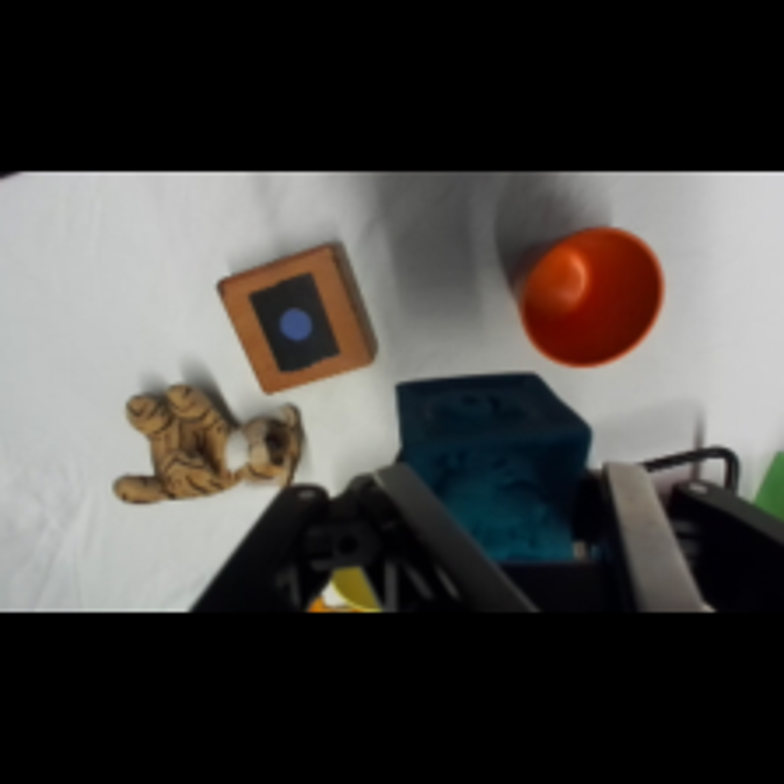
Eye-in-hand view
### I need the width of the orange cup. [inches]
approximately 3.4 in

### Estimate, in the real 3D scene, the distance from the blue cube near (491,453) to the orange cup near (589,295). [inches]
approximately 8.9 in

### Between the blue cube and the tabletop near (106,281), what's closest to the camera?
the blue cube

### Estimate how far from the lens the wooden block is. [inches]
approximately 11.4 in

